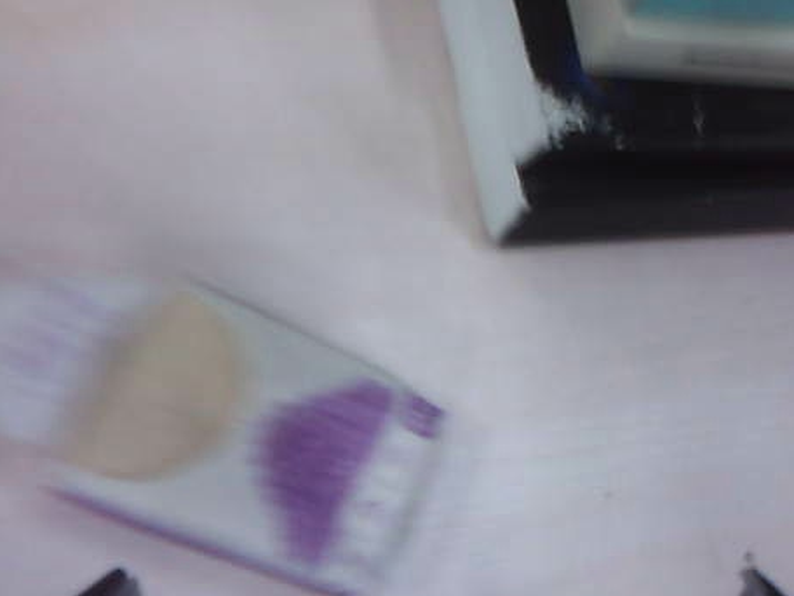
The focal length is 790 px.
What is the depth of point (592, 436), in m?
0.25
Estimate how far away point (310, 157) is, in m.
0.24
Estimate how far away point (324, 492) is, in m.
0.19
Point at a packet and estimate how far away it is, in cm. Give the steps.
Location: (220, 443)
Edges: (157, 531), (249, 308)
Size in pixels = sqrt((249 - 157)^2 + (531 - 308)^2) = 241 px
True size: about 5.5 cm
Depth = focal length * true size / size in pixels = 790 * 5.5 / 241 = 18.0 cm
